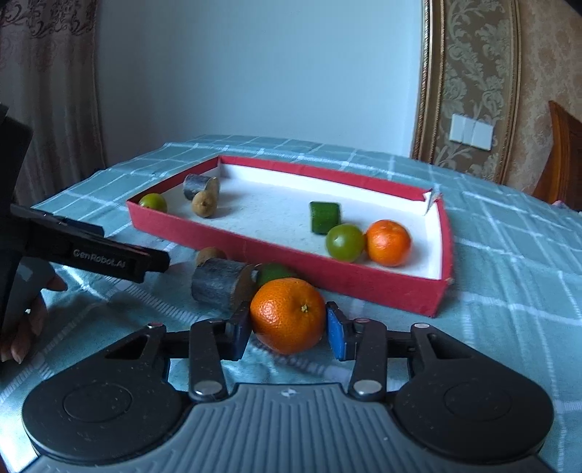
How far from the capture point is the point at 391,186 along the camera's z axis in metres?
0.328

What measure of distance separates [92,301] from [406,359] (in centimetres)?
23.2

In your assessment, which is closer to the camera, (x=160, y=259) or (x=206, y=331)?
(x=206, y=331)

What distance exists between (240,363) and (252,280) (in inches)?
2.23

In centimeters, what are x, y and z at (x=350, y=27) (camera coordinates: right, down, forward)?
(19.5, -68.7, 65.6)

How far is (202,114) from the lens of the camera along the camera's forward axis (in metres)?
0.871

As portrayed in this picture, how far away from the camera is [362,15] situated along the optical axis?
2.049ft

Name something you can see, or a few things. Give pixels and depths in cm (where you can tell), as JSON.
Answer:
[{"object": "orange mandarin", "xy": [288, 315], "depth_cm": 12.4}, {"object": "round green fruit", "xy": [275, 274]}, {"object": "brown longan", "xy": [209, 254]}, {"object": "dark sugarcane stub", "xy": [220, 287], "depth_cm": 16.8}]

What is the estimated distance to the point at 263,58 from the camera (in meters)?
0.750

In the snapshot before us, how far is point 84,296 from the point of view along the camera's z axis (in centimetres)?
18.0

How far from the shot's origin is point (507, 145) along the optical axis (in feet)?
2.277

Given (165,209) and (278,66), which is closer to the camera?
(165,209)

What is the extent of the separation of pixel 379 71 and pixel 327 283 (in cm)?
82.5

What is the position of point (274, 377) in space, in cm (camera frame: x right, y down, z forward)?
(-0.8, 7.6, 14.2)

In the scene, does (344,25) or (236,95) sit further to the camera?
(236,95)

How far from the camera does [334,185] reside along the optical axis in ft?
1.157

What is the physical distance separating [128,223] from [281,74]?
0.737 m

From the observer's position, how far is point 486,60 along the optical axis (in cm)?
56.2
